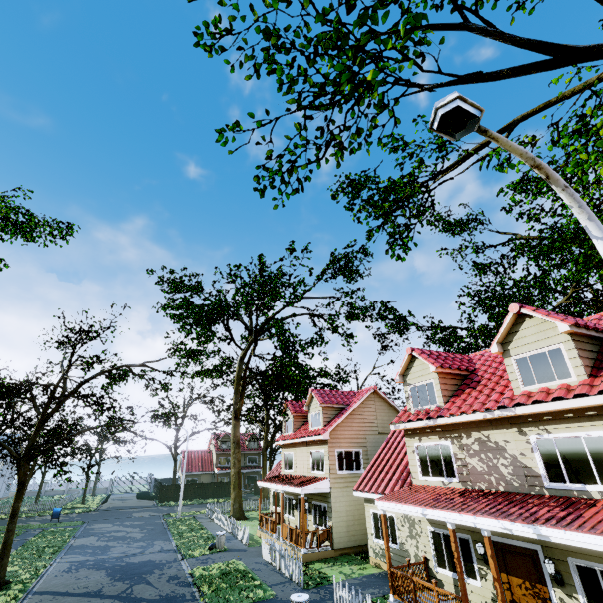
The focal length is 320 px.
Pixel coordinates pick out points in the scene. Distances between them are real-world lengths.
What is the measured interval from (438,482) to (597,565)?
4.96 m

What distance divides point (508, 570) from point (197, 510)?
3665 centimetres

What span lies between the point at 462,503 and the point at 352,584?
7642 millimetres

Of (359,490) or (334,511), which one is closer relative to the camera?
(359,490)

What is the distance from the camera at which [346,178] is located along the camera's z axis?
53.1 feet

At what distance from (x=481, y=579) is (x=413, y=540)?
163 inches

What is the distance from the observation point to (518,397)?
10.2 metres

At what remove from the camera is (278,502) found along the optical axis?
2765 centimetres

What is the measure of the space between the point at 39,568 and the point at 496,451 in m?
24.5

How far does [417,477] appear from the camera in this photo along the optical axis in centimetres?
1345

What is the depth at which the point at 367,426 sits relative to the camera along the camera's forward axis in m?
21.9

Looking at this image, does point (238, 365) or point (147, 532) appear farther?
point (238, 365)

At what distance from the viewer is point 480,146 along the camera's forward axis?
1219 cm

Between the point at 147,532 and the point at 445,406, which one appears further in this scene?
the point at 147,532

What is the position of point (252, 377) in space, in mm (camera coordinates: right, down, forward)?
(-5931, 9201, 37978)

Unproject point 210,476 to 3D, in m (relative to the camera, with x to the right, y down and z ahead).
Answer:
(-15.44, 29.66, 53.34)

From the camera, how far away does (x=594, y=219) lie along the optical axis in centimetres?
397

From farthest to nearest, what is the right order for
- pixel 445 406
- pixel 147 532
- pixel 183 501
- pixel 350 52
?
pixel 183 501 → pixel 147 532 → pixel 445 406 → pixel 350 52

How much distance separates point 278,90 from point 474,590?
52.1 feet

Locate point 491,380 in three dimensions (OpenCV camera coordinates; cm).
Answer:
(742, 313, 1255)

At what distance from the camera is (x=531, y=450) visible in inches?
386

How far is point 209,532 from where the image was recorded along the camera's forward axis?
2499 centimetres

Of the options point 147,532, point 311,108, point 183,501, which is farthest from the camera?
point 183,501
